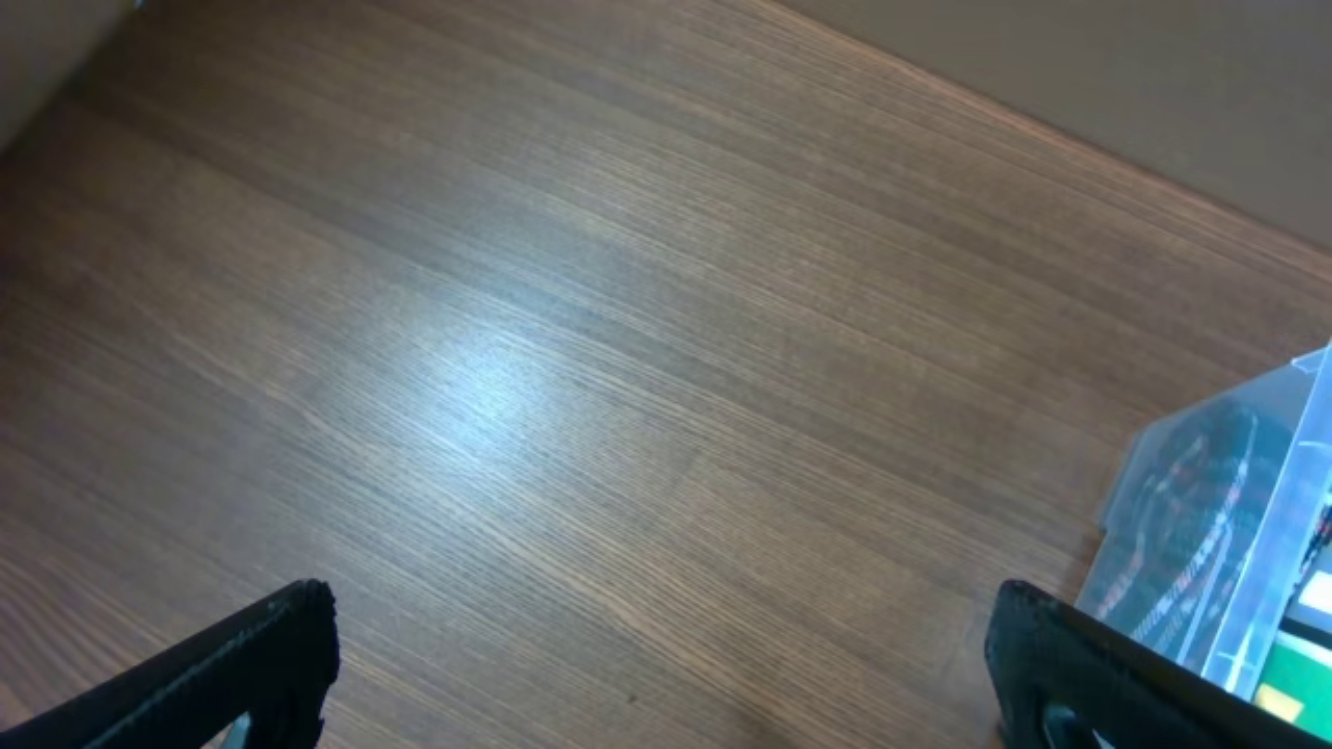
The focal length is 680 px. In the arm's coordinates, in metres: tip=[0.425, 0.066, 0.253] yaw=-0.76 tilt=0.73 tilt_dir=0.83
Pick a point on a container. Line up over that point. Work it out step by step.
Container: at (1218, 496)
Going straight down, the gripper lands at: (671, 580)
Offset right in the image ≈ 0.219 m
Offset up in the image ≈ 0.036 m
Image right, in the arm's axes = (cos(yaw), sin(yaw)) = (cos(-0.76), sin(-0.76)) = (0.725, -0.689)
Image up, in the arm's axes = (-sin(yaw), cos(yaw)) = (0.689, 0.725)
Move = offset right · image right + offset up · image up = 0.219 · (0.725, -0.689) + 0.036 · (0.689, 0.725) = (0.184, -0.125) m
Target = tip + move = (0.425, 0.066) + (0.184, -0.125) = (0.609, -0.059) m
Length of the move = √(0.184² + (-0.125)²) = 0.222 m
Lined up before moving (within 0.02 m)? 0.222 ≥ 0.02, so no
